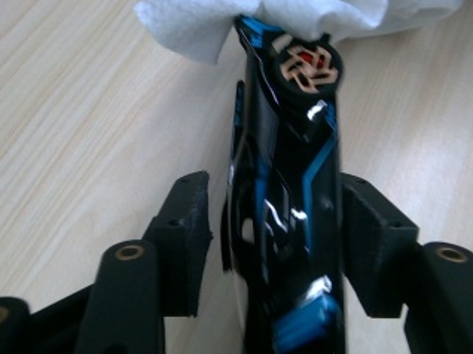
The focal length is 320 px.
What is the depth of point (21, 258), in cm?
15.0
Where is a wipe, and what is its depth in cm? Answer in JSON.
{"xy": [186, 23], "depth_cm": 11.2}
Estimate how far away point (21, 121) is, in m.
0.17
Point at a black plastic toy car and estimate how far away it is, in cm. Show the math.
Position in the image: (281, 241)
Edge pixels: (230, 185), (339, 184)
Apparent span = √((339 − 230)² + (185 − 184)²) = 109 px
Real span ≈ 2.8 cm
Depth = focal length × real span ÷ apparent span = 320 × 2.8 ÷ 109 = 8.2 cm
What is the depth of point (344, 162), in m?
0.16
